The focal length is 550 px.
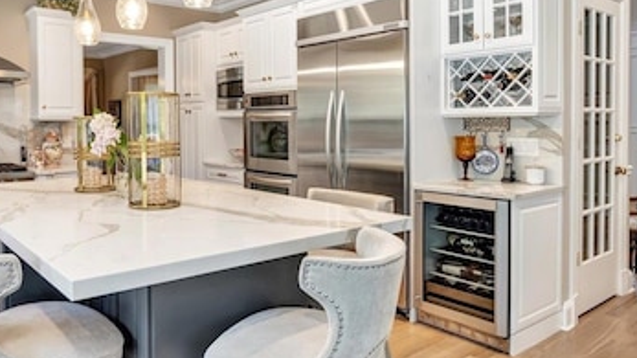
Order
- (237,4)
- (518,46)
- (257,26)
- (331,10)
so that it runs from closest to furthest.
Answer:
(518,46) → (331,10) → (257,26) → (237,4)

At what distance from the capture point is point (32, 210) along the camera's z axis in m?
2.14

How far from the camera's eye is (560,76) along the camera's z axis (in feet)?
11.1

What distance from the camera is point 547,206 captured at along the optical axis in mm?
3387

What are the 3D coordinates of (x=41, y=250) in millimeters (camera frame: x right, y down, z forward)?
(-768, 196, 1482)

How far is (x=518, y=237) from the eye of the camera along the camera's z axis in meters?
3.16

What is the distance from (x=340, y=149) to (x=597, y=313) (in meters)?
1.98

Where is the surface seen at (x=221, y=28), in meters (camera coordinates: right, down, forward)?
(-0.94, -1.44, 5.15)

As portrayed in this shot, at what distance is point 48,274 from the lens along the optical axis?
1.35 meters

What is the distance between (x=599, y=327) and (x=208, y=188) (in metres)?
2.55

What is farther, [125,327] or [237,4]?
[237,4]

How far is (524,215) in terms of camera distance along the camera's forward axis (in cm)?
319

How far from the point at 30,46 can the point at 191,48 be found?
1514mm

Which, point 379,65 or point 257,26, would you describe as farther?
point 257,26

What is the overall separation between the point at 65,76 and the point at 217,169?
1.62 metres

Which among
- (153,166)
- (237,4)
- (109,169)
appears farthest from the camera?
(237,4)

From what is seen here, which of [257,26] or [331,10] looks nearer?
[331,10]

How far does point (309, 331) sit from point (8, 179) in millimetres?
3381

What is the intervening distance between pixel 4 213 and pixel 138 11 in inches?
46.1

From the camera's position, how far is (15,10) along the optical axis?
455 cm

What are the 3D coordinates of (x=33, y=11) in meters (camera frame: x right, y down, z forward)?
(-2.41, -1.41, 4.40)

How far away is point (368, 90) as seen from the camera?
3675 mm

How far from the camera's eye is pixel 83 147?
103 inches
